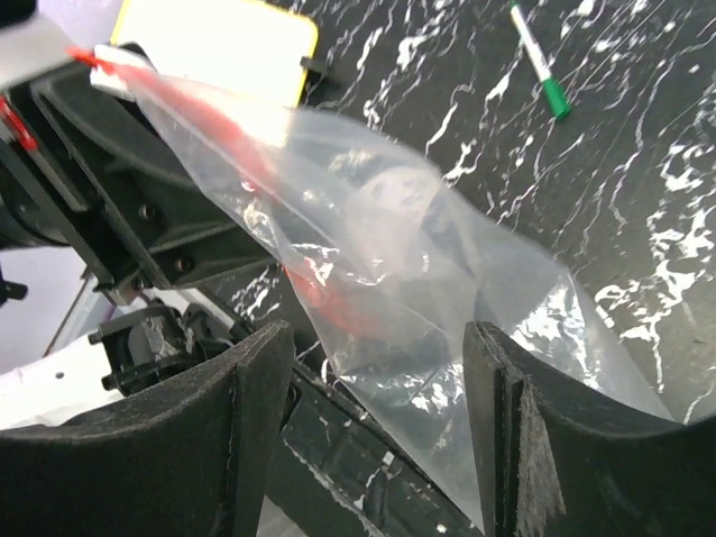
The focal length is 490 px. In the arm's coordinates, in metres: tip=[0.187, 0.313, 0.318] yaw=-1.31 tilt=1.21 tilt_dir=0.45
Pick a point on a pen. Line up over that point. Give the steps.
Pen: pixel (552, 90)
Spot straight below the gripper: (545, 383)
Error right in the image ≈ 0.035 m
Error up in the image ≈ 0.260 m
Image right, in the arm's axes = (cos(yaw), sin(yaw)) = (cos(-1.31), sin(-1.31)) = (0.258, -0.966)
Image up, in the arm's axes = (-sin(yaw), cos(yaw)) = (0.966, 0.258)
Move = error right × image right + error up × image up = 0.035 × (0.258, -0.966) + 0.260 × (0.966, 0.258) = (0.260, 0.033) m
Goal = tip + move = (0.187, 0.313) + (0.260, 0.033) = (0.447, 0.346) m
Distance to move = √(0.260² + 0.033²) = 0.262 m
Lined up before the move (within 0.02 m)? 0.262 ≥ 0.02, so no
